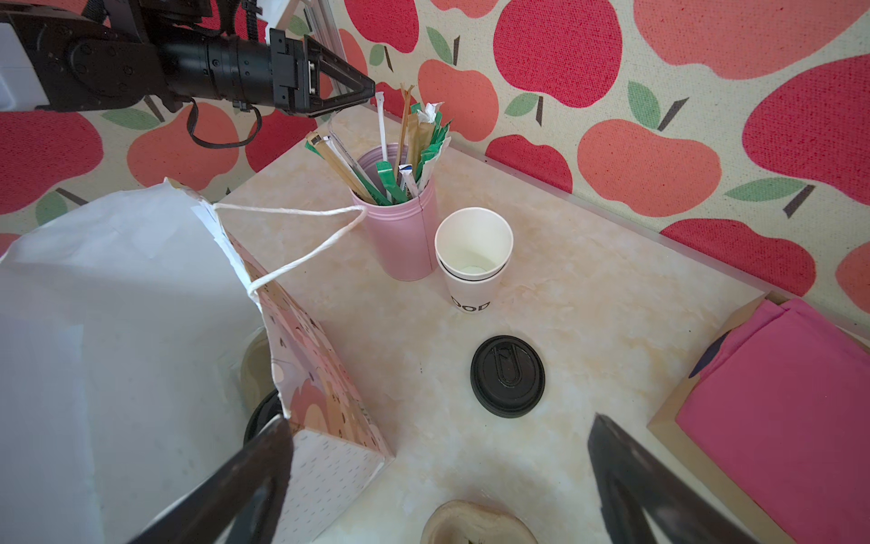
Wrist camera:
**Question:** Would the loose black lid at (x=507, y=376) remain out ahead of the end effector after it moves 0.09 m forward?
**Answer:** yes

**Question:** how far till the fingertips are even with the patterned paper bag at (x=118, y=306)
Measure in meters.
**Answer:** 0.144 m ahead.

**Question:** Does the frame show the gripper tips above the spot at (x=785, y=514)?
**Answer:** Yes.

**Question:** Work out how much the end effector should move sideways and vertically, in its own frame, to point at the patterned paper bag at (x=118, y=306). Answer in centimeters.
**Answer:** Go 25.7 cm left and 5.5 cm down.

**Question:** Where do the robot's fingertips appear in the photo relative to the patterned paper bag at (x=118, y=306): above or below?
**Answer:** The robot's fingertips appear below the patterned paper bag at (x=118, y=306) in the photo.

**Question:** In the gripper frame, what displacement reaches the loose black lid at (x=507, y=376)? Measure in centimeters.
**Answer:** You'd move 8.3 cm right, 19.2 cm down and 20.1 cm forward.

